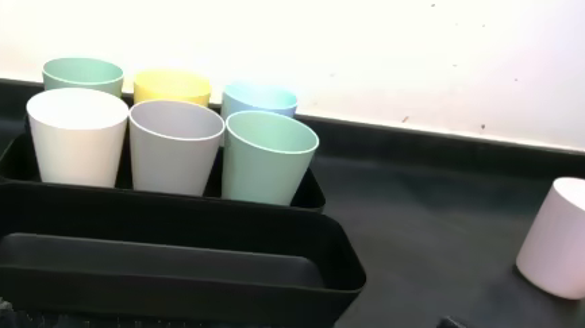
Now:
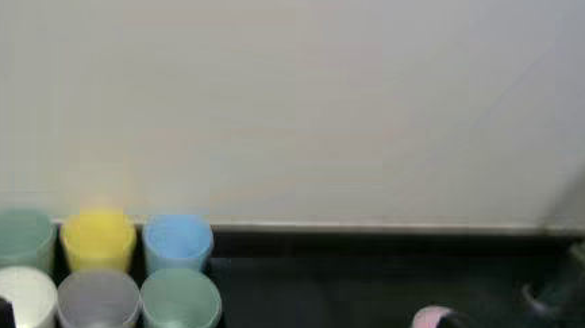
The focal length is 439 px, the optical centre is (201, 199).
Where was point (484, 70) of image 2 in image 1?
out of view
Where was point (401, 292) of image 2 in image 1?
[507, 207]
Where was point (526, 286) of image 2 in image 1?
out of view
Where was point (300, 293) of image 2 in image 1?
[390, 190]
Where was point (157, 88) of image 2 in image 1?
out of view
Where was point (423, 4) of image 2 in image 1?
out of view
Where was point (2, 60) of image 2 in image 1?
out of view
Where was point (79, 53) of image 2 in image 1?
out of view
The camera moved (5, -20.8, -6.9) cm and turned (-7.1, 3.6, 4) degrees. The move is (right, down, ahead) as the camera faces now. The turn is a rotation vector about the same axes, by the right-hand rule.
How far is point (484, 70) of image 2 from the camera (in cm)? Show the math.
Same point in image 1: out of view, so can't triangulate
Depth ≈ 48.6 cm
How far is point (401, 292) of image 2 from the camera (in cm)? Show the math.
Same point in image 1: (507, 207)
Lens distortion: small
Corrected for the turn = (507, 207) rotated by (7.1, -3.6, -4) degrees = (468, 133)
Parallax in y = 133 − 292 = -159 px
Pixels from centre = 133 − 199 = -66 px
Depth = (focal length × move down − pixels from centre × move ahead) / parallax = (439 × (-20.8) − (-66) × (-6.9)) / (-159) = (-9131.2 − 455.4) / (-159) = -9586.6 / (-159) = 60.3 cm
